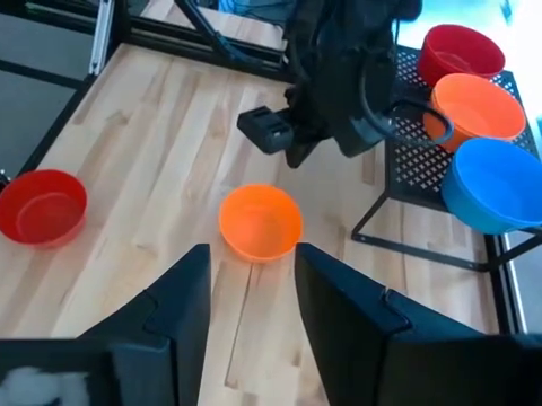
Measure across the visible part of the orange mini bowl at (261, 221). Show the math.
Physical span ≈ 12.1 cm
Edge pixels: (219, 223), (303, 223)
Span in the image = 303 − 219 = 84 px
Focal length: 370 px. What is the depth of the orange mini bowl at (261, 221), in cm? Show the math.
Distance from the camera = focal length × physical span ÷ span in the image = 370 × 12.1 ÷ 84 = 53.3 cm
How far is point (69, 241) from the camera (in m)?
0.512
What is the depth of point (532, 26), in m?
2.703
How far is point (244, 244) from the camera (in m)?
0.540
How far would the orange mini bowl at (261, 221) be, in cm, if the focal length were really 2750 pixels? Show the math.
Distance from the camera = focal length × physical span ÷ span in the image = 2750 × 12.1 ÷ 84 = 396.1 cm
